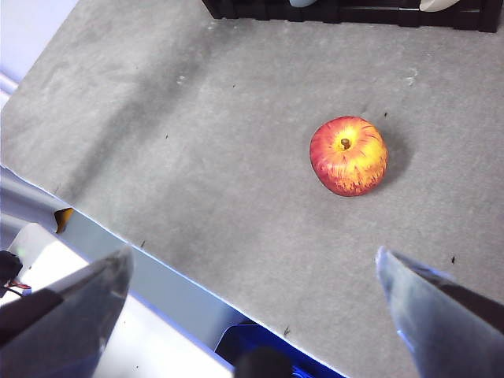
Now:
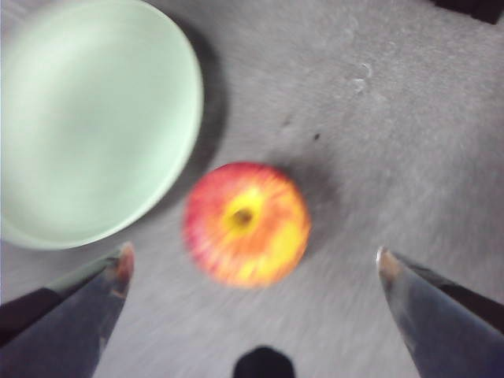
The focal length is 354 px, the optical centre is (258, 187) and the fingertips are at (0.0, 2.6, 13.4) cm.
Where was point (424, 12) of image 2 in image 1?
[447, 34]
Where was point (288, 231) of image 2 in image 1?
[374, 144]
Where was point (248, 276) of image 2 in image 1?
[352, 169]
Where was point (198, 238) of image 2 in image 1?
[320, 156]
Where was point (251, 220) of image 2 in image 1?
[350, 144]
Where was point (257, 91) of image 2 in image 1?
[342, 96]
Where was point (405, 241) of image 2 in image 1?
[454, 163]
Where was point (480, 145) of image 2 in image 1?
[497, 100]
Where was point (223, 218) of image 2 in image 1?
[333, 144]
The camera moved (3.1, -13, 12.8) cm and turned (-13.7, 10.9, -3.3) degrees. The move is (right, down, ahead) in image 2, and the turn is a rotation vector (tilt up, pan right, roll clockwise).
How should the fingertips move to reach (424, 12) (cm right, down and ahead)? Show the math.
In image 1: (447, 34)
Lens distortion: small
Corrected for the turn = (447, 34) rotated by (13.7, -10.9, 3.3) degrees = (397, -50)
Shift in y = -50 - 12 = -62 px
Pixels from centre = -50 - 187 = -237 px
Depth = (focal length × move down - pixels from centre × move ahead) / shift = (354 × (-13) - (-237) × 12.8) / (-62) = (-4602 - (-3033.6)) / (-62) = -1568.4 / (-62) = 25.3 cm
Right of the camera = (x - centre x) × depth / focal length = (424 - 258) × 25.3 / 354 = 11.9 cm
Down from the camera = (y - centre y) × depth / focal length = (12 - 187) × 25.3 / 354 = -12.5 cm
From the fingertips = (right, down, depth) - fingertips = (11.9, -12.5, 25.3) - (0.0, 2.6, 13.4) = (11.9, -15.1, 11.9) cm
Would the fingertips close on that exact spot? no
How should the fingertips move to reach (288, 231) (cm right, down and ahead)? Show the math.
In image 1: (374, 144)
Lens distortion: small
Corrected for the turn = (374, 144) rotated by (13.7, -10.9, 3.3) degrees = (312, 63)
Shift in y = 63 - 231 = -168 px
Pixels from centre = 63 - 187 = -124 px
Depth = (focal length × move down - pixels from centre × move ahead) / shift = (354 × (-13) - (-124) × 12.8) / (-168) = (-4602 - (-1587.2)) / (-168) = -3014.8 / (-168) = 17.9 cm
Right of the camera = (x - centre x) × depth / focal length = (288 - 258) × 17.9 / 354 = 1.5 cm
Down from the camera = (y - centre y) × depth / focal length = (231 - 187) × 17.9 / 354 = 2.2 cm
From the fingertips = (right, down, depth) - fingertips = (1.5, 2.2, 17.9) - (0.0, 2.6, 13.4) = (1.5, -0.4, 4.5) cm
Would the fingertips close on that exact spot? no
